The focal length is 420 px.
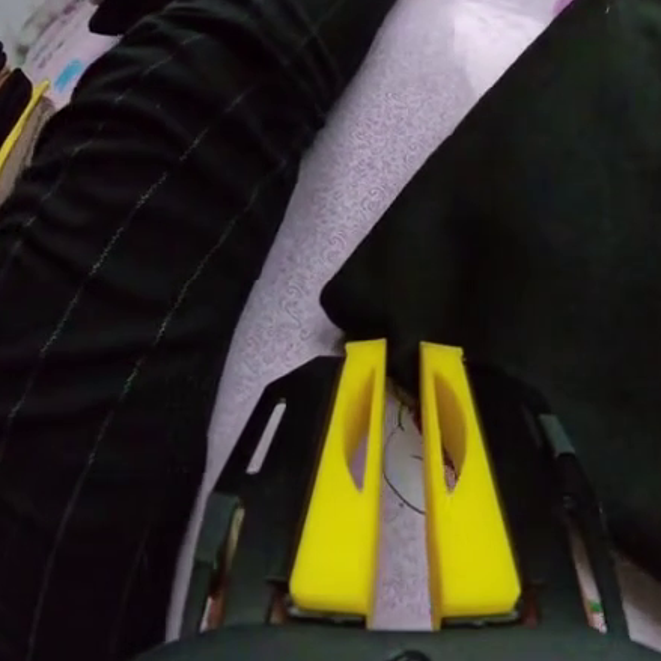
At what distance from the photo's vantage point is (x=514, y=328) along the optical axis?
0.19 m

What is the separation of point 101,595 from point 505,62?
45.7cm

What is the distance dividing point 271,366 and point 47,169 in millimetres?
177

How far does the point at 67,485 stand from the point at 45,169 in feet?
0.53

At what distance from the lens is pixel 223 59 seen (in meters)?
0.22

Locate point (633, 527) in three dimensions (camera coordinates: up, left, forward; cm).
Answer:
(-8.5, -12.6, 13.7)

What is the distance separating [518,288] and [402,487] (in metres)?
0.12

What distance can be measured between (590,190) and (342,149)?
0.19m

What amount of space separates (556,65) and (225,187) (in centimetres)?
20.5

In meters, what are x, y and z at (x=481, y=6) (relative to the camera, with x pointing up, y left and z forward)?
(0.303, -0.126, 0.308)

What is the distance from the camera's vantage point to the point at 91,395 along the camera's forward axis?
0.641 feet

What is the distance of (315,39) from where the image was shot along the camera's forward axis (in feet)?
0.86

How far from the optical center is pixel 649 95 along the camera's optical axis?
0.16 meters

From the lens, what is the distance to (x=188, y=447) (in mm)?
243

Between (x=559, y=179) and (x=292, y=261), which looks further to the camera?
(x=292, y=261)

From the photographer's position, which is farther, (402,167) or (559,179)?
(402,167)

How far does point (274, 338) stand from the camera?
0.917ft

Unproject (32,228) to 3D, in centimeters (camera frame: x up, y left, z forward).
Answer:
(5.2, 15.6, 18.9)

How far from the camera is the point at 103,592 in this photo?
0.19m

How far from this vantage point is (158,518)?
22.5 cm
